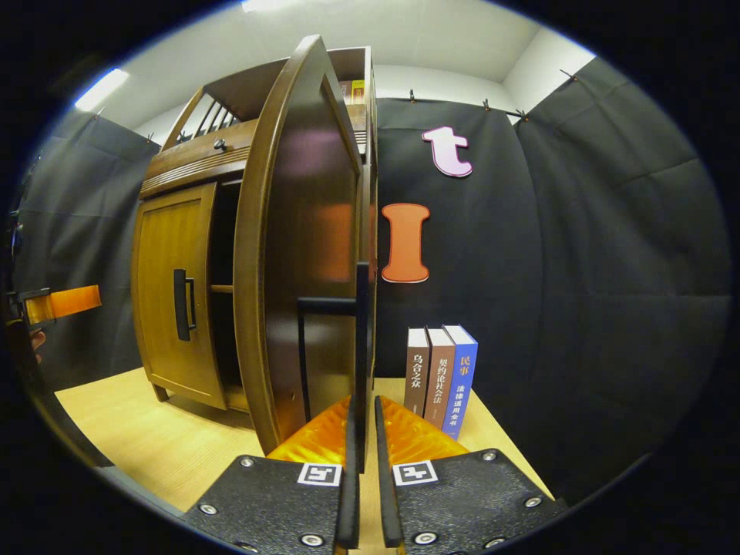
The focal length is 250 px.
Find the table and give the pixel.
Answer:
[170, 439]

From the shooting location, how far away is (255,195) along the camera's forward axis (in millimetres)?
109

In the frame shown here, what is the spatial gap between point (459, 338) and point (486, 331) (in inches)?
20.30

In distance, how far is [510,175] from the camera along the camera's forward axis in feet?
2.799

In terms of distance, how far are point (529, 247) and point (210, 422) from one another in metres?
1.256

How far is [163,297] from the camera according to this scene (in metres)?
0.400

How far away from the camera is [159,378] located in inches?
16.25

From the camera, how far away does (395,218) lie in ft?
2.842

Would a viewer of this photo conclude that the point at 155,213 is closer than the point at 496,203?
Yes

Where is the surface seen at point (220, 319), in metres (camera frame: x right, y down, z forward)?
(-0.322, 0.102, 0.457)

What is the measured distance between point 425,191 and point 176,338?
95.2 centimetres

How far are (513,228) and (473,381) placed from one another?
70.5cm

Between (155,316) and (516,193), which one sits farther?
(516,193)

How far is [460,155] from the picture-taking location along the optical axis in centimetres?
87.9

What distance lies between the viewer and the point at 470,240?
864 mm

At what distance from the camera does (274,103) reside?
4.30 inches

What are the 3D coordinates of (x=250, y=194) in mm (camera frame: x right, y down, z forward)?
(-61, -49, 109)
